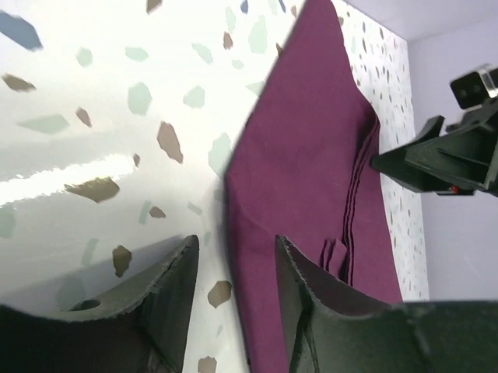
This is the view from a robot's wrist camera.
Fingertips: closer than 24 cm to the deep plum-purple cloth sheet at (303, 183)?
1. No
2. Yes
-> 2
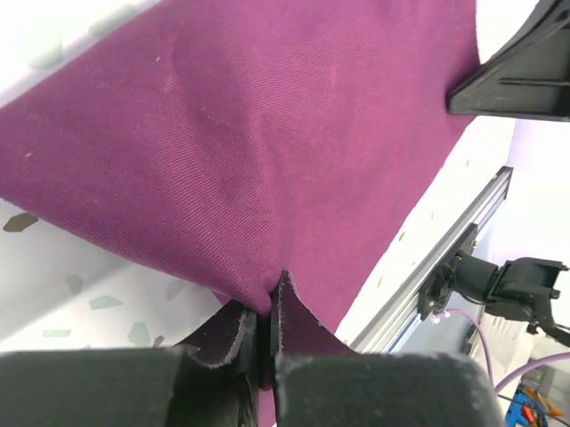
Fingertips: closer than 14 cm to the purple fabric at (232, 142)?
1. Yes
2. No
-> 1
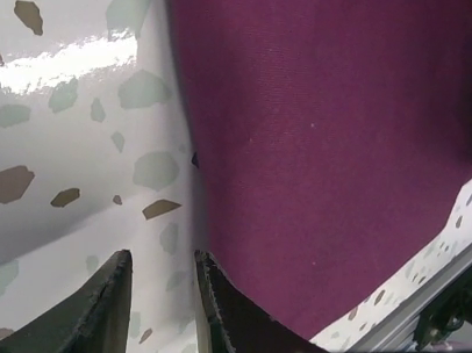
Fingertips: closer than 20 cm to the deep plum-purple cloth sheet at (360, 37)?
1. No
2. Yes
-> 2
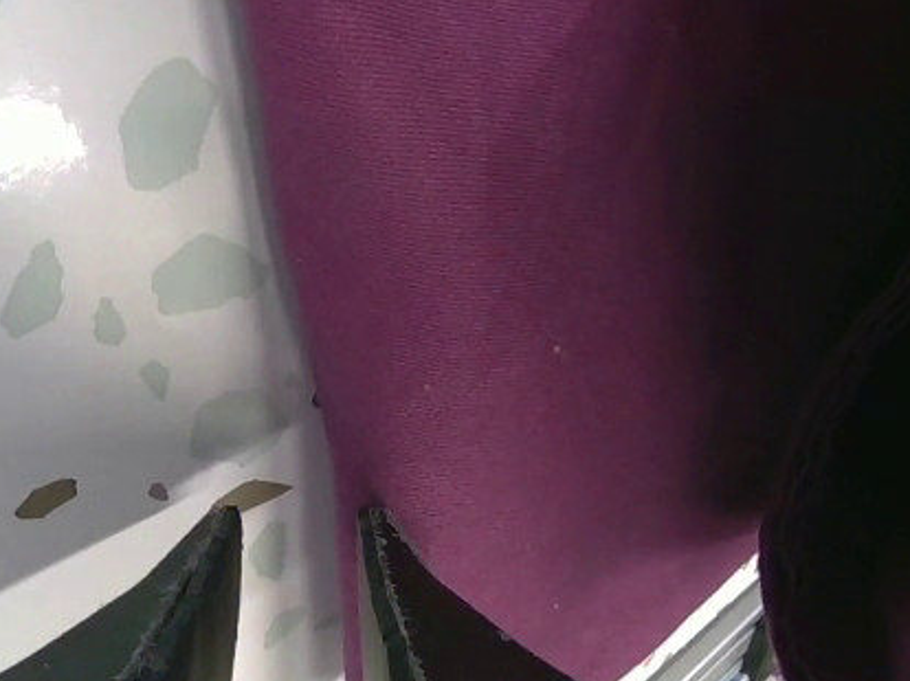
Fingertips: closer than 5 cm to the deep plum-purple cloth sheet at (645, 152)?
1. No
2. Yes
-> 1
